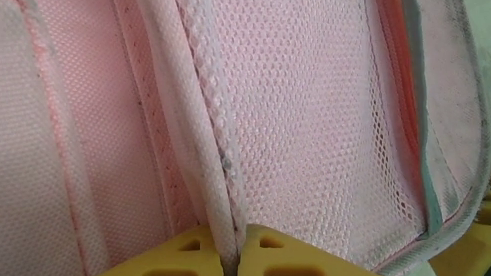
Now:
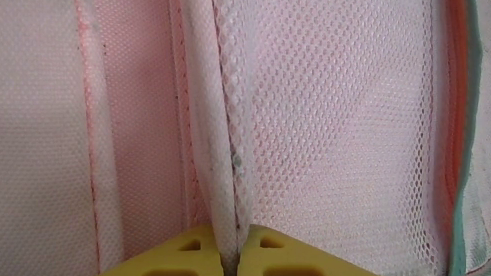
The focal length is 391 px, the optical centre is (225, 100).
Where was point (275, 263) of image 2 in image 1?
on the gripper
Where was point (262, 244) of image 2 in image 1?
on the gripper
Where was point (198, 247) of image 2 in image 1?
on the gripper
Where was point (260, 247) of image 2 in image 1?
on the gripper
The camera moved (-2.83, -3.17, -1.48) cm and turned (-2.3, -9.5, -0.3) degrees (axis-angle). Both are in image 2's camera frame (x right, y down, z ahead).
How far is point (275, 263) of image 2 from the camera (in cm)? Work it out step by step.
In image 1: it moves with the camera, so can't triangulate
Depth by eye ~ 7.2 cm
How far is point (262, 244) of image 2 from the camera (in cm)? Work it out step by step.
In image 1: it moves with the camera, so can't triangulate
Depth by eye ~ 8.2 cm
